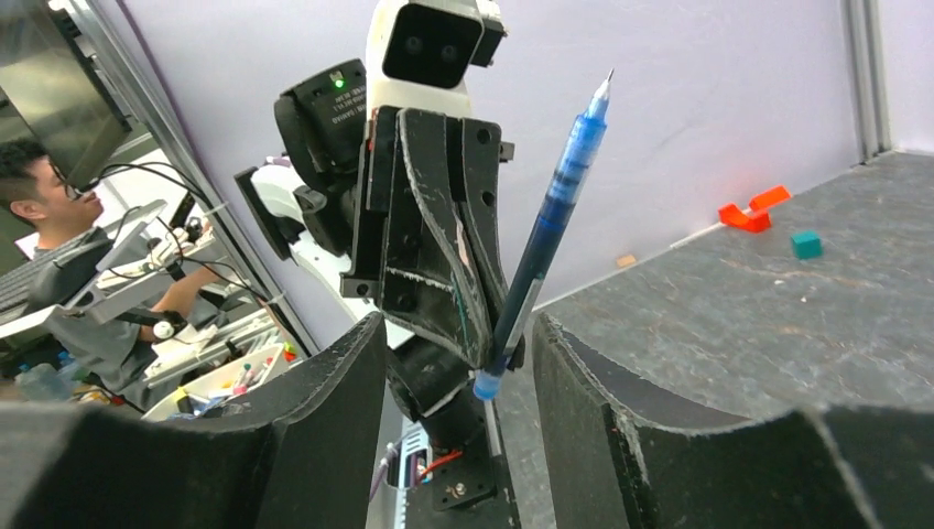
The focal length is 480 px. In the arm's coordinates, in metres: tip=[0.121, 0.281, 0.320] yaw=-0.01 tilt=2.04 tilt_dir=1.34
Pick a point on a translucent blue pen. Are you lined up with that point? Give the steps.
Translucent blue pen: at (588, 129)
Spot straight below the gripper: below the image
Error right in the image ≈ 0.056 m
Error up in the image ≈ 0.002 m
Image right, in the arm's axes = (cos(yaw), sin(yaw)) = (cos(-0.01), sin(-0.01)) = (1.000, -0.010)
Image up, in the arm's axes = (-sin(yaw), cos(yaw)) = (0.010, 1.000)
Move = error right × image right + error up × image up = 0.056 × (1.000, -0.010) + 0.002 × (0.010, 1.000) = (0.056, 0.001) m
New position = tip + move = (0.121, 0.281) + (0.056, 0.001) = (0.177, 0.282) m
Distance to move = √(0.056² + 0.001²) = 0.056 m
Lined up (within 0.02 m)? 0.056 ≥ 0.02, so no
